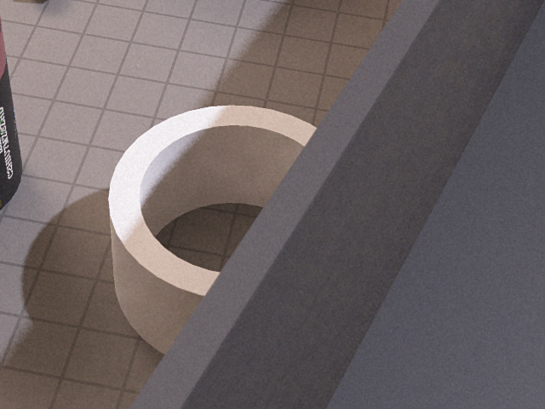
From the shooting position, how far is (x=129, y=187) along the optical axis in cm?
44.9

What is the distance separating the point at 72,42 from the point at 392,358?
0.231 metres

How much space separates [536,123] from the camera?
1.804ft

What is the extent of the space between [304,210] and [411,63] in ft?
0.249

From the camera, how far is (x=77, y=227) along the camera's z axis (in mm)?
496

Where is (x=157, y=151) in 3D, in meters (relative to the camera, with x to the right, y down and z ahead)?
(-0.046, -0.021, 0.462)

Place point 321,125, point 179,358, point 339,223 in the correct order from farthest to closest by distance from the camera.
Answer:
point 339,223 > point 321,125 > point 179,358

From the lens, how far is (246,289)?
268 mm

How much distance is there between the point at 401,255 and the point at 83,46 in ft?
0.655

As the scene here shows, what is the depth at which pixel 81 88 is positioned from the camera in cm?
55.1

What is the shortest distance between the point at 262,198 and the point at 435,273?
81 mm

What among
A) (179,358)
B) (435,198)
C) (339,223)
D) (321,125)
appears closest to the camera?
(179,358)

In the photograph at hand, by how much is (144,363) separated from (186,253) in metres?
0.057

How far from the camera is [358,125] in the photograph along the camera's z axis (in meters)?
0.305

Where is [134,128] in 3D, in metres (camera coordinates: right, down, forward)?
(-0.063, -0.035, 0.536)

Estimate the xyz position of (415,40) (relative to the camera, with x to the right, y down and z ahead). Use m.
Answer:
(0.041, -0.046, 0.332)

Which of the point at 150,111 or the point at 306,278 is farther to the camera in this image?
the point at 150,111

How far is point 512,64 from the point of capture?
1.891ft

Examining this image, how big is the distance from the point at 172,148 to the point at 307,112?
101 mm

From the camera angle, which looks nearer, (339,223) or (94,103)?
(339,223)

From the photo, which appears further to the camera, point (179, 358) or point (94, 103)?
point (94, 103)

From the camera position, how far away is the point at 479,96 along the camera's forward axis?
510 millimetres

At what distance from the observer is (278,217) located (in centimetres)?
28.3
